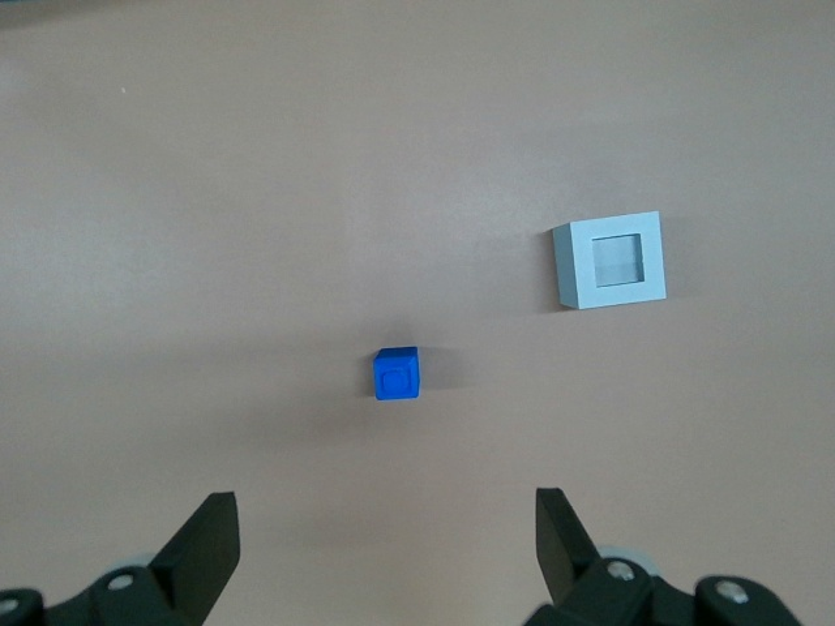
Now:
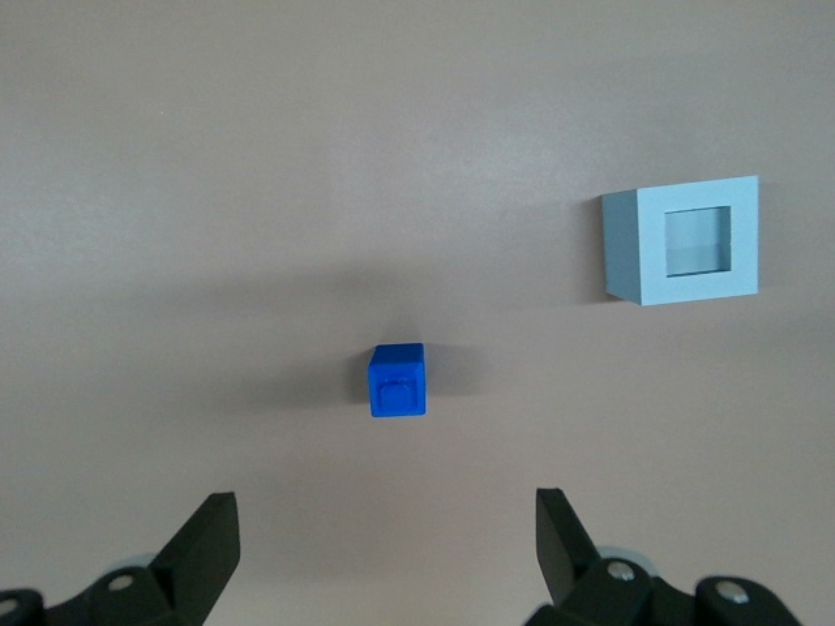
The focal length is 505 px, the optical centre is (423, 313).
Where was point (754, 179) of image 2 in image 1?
[656, 213]
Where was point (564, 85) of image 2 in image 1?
[519, 147]
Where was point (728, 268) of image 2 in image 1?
[642, 279]
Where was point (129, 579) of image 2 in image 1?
on the gripper
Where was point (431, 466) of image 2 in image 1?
[425, 447]
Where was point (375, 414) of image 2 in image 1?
[378, 397]
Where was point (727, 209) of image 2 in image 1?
[638, 236]
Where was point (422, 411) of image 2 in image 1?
[416, 394]
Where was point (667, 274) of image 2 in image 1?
[597, 285]
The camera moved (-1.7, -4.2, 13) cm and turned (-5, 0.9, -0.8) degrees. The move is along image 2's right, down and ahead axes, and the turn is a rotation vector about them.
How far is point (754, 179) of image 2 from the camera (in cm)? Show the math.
Same point in image 1: (656, 213)
Lens distortion: small
Corrected for the turn = (656, 213) rotated by (5, -0.9, 0.8) degrees = (653, 170)
Disparity in x = 653 - 754 = -101 px
Pixels from centre = 653 - 423 = 230 px
Depth = (focal length * move right - pixels from centre * move ahead) / disparity = (505 * (-1.7) - 230 * 13) / (-101) = (-858.5 - 2990) / (-101) = -3848.5 / (-101) = 38.1 cm
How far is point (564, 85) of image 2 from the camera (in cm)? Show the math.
Same point in image 1: (519, 147)
Lens distortion: small
Corrected for the turn = (519, 147) rotated by (5, -0.9, 0.8) degrees = (517, 99)
Disparity in x = 517 - 564 = -47 px
Pixels from centre = 517 - 423 = 94 px
Depth = (focal length * move right - pixels from centre * move ahead) / disparity = (505 * (-1.7) - 94 * 13) / (-47) = (-858.5 - 1222) / (-47) = -2080.5 / (-47) = 44.3 cm
